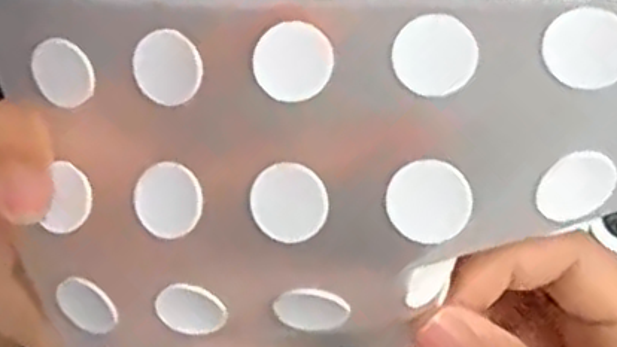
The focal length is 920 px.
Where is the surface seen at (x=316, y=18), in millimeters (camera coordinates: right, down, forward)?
(2, -35, 203)

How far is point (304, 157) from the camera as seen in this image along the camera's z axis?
20.4cm

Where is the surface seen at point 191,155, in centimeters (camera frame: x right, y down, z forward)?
(-2.7, -0.4, 21.5)

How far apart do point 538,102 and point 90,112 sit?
10.8 centimetres

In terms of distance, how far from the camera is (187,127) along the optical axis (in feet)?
0.701

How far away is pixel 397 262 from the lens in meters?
0.206

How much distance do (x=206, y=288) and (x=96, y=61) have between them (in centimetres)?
6.1

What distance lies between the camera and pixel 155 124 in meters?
0.217

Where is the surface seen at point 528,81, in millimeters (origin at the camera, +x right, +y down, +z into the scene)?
(45, -19, 191)

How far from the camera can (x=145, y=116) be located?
21.8 centimetres

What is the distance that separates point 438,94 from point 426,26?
0.049 feet

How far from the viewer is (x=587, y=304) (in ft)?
0.785

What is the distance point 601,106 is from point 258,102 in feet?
0.240

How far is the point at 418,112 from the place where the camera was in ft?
0.643

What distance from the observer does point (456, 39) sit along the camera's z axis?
194 mm

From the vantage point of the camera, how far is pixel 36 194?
214 mm
